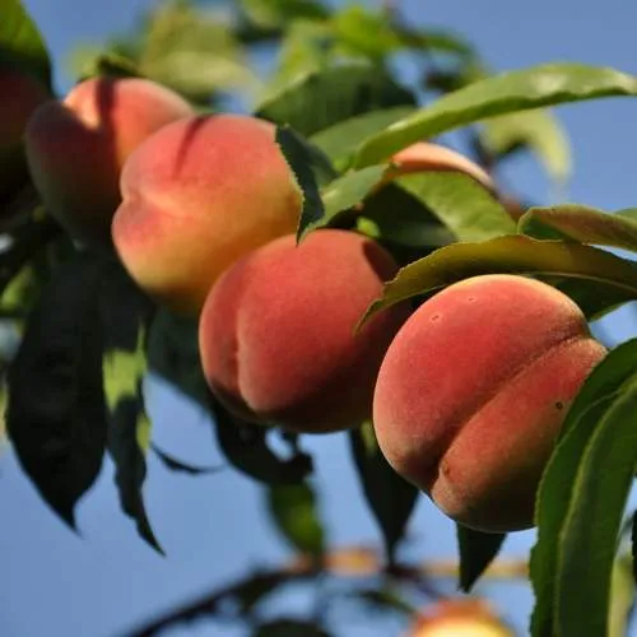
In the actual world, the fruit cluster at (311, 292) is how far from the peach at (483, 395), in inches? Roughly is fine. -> 3 in
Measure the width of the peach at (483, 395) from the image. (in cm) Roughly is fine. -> 7 cm
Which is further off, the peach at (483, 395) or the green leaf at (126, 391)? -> the green leaf
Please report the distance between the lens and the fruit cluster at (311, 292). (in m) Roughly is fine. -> 0.61 m
